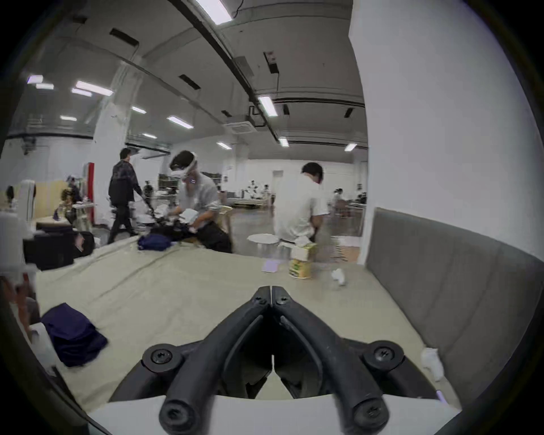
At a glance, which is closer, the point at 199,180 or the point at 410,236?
the point at 410,236

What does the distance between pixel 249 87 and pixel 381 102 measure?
3691mm

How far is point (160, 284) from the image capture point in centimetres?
57.6

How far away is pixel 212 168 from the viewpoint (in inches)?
354.20

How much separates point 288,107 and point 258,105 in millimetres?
3402

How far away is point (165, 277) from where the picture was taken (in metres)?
0.64

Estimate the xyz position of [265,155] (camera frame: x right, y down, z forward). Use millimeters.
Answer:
(-354, -3498, 8576)

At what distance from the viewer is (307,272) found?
0.79 meters

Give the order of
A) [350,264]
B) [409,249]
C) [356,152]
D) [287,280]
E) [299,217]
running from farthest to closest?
[356,152] → [299,217] → [350,264] → [287,280] → [409,249]

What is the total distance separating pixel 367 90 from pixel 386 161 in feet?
2.61

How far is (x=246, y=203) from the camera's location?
8376mm

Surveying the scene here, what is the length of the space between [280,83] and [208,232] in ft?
21.16

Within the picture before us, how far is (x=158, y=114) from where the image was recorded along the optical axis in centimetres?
590.1

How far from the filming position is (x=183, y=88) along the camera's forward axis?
15.027 feet

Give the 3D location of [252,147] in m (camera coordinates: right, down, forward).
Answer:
(-1.137, -4.006, 8.601)

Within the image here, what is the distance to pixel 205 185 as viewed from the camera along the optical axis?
1.33m

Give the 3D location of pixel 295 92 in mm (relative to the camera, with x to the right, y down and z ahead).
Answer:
(917, -4907, 5042)

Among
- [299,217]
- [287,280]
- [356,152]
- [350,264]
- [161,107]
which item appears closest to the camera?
[287,280]

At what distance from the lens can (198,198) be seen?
132.1 centimetres

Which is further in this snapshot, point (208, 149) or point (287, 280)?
point (208, 149)

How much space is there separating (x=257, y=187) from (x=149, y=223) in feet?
20.51

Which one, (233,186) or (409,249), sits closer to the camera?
(409,249)

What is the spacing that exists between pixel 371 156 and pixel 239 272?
1391 mm
